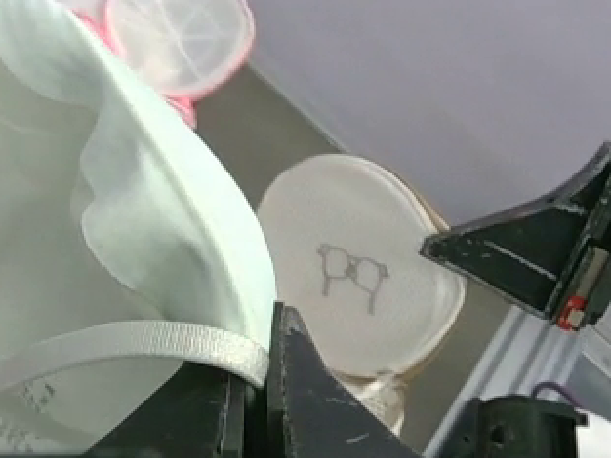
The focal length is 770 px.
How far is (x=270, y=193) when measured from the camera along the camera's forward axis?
54.2cm

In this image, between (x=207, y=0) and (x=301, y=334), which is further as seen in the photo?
(x=207, y=0)

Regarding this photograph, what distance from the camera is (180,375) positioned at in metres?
0.105

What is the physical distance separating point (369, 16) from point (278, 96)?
13.3 cm

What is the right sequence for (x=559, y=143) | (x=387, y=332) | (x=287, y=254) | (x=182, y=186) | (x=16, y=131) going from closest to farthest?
1. (x=182, y=186)
2. (x=16, y=131)
3. (x=387, y=332)
4. (x=287, y=254)
5. (x=559, y=143)

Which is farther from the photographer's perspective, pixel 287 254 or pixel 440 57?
pixel 440 57

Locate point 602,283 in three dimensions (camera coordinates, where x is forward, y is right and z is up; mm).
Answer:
(409, 155, -29)

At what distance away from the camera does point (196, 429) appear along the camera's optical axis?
8.5 centimetres

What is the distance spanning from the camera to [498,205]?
34.79 inches

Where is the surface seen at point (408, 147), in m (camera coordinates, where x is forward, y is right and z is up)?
(0.901, 0.119, 0.096)

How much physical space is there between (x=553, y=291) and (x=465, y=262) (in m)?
0.051

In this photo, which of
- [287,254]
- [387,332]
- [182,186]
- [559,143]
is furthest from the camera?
[559,143]

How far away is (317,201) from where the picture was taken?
518 mm

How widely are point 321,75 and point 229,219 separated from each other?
80.2 centimetres

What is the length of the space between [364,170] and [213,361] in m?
0.392

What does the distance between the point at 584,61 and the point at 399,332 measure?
0.393 metres

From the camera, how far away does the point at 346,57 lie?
0.878m

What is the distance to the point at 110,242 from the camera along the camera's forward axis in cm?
12.2

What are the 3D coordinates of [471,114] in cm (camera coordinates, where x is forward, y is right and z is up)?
(83.7, 17.8, 12.5)

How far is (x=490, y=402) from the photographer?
611 mm

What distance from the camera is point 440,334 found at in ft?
1.543

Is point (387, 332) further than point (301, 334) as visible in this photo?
Yes

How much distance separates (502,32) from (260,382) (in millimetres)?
727
